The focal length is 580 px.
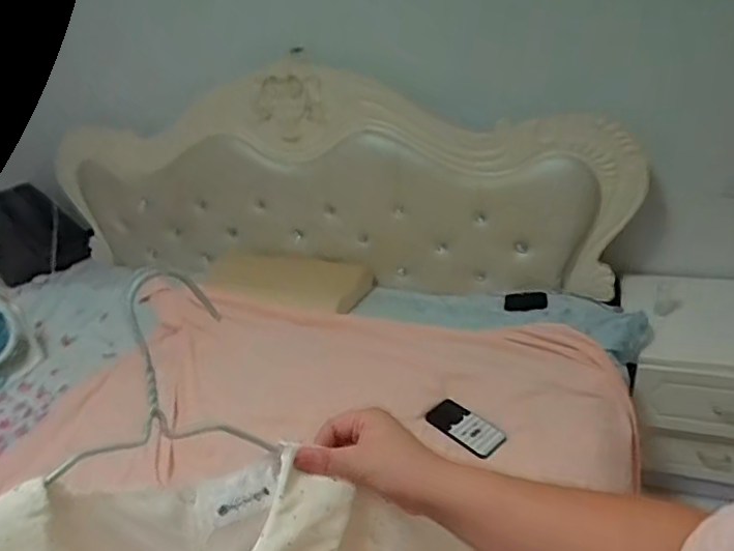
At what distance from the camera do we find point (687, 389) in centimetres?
122.9

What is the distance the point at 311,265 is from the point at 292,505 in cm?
123.0

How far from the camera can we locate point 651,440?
1.34m

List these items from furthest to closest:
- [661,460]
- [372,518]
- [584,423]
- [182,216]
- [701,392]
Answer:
[182,216] → [661,460] → [701,392] → [584,423] → [372,518]

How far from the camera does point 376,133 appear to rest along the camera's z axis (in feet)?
4.64

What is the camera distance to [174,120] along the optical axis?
63.80 inches

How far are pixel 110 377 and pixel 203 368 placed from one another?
22.0 cm

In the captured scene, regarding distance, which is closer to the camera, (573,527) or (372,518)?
(573,527)

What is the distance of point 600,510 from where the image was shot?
1.332 ft

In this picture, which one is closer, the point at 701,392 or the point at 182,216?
the point at 701,392

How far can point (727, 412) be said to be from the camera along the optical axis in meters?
1.23

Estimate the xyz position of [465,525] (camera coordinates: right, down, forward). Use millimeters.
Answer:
(71, 180, 418)

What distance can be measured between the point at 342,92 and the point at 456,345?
0.65 metres

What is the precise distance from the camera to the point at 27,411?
125.7cm

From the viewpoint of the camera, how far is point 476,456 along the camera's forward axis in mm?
1081

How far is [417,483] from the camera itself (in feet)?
1.40

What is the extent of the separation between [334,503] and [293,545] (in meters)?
0.04

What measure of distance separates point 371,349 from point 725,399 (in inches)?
29.41

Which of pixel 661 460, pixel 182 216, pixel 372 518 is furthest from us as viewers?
pixel 182 216

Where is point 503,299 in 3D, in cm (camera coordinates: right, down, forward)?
(33.6, 6.0, 143.2)

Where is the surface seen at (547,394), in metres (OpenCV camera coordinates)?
(0.357, 0.235, 1.154)

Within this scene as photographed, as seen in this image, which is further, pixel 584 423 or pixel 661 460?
pixel 661 460

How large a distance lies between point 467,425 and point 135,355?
77.7 centimetres
